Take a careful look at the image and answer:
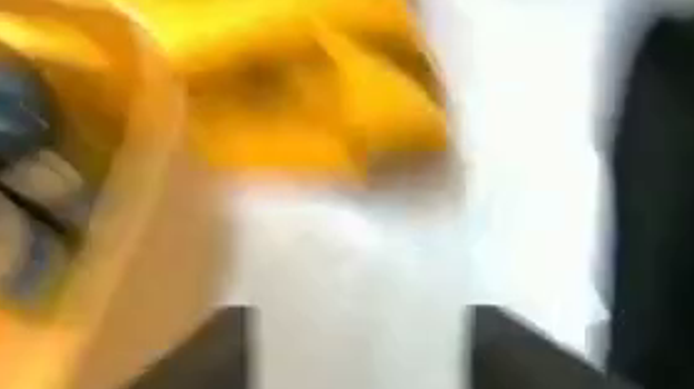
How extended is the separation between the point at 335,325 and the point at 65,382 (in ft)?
0.44

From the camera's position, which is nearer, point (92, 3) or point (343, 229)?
point (92, 3)

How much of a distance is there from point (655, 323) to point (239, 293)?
17.4cm

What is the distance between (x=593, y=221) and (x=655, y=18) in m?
0.09

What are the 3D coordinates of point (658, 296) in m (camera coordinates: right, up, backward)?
(0.113, -0.037, -0.300)

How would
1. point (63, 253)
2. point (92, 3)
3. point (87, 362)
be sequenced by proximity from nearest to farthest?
1. point (87, 362)
2. point (92, 3)
3. point (63, 253)

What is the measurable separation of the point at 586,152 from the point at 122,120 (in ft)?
0.66

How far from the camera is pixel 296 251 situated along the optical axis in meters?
0.37

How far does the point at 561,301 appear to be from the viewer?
33.2 centimetres

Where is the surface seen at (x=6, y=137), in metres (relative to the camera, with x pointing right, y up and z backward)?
(-0.126, 0.021, -0.288)

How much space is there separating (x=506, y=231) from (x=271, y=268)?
0.11m

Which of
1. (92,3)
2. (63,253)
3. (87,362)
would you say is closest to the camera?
(87,362)

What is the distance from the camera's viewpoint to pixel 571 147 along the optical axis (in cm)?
35.5

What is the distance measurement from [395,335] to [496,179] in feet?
0.27

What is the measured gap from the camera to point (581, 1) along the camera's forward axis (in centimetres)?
38.1

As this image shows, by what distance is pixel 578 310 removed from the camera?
1.080 ft

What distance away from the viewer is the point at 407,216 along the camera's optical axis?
14.20 inches

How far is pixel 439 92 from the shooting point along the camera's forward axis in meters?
0.38

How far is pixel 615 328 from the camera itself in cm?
30.8

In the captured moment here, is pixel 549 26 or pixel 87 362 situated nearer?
pixel 87 362

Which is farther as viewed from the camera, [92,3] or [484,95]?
[484,95]

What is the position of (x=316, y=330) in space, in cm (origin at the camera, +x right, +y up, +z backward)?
(-1.4, -6.0, -35.0)

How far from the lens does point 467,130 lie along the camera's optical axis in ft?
1.21
